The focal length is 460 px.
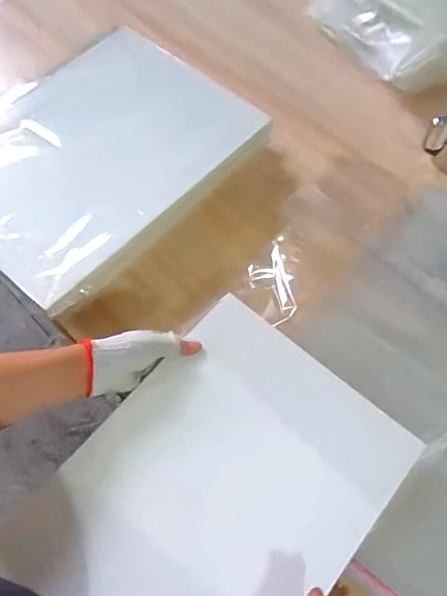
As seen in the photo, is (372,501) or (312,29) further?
(312,29)

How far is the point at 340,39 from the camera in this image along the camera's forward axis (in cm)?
92.5

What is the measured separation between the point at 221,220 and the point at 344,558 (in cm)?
47.5

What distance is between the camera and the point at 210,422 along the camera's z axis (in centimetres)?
52.6

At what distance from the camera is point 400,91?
33.43 inches

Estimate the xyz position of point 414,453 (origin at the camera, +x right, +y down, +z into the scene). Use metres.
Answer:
(0.216, 0.182, 0.511)

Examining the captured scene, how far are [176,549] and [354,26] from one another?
2.839 ft

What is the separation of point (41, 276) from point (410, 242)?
1.654 ft

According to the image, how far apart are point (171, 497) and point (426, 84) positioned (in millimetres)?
780

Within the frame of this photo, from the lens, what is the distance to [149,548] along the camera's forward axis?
1.521 ft

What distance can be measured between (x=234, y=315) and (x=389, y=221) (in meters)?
0.30

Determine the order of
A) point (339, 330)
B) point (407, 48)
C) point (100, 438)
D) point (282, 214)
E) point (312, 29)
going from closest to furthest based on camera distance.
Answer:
1. point (100, 438)
2. point (339, 330)
3. point (282, 214)
4. point (407, 48)
5. point (312, 29)

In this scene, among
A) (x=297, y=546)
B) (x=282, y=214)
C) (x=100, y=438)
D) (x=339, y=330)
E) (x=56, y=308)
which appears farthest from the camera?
(x=282, y=214)

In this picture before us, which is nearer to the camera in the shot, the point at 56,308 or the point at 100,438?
the point at 100,438

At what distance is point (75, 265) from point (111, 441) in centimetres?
22.3

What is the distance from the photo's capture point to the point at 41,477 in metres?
0.47

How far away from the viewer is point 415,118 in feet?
2.70

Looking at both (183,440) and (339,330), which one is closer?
(183,440)

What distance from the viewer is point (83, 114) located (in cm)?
71.2

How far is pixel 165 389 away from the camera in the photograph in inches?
20.97

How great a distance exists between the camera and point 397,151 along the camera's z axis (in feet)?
2.57

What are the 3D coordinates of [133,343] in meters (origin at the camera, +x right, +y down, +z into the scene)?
(-0.102, 0.057, 0.512)

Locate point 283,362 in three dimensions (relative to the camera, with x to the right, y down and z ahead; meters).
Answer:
(0.070, 0.084, 0.548)
